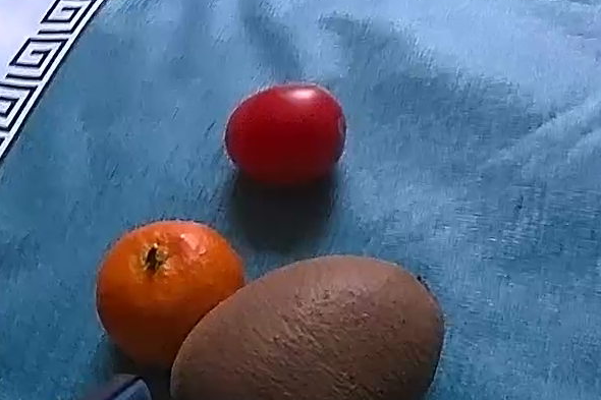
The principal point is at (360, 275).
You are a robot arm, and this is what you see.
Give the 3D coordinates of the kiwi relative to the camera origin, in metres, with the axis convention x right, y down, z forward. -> (-0.017, 0.036, 0.156)
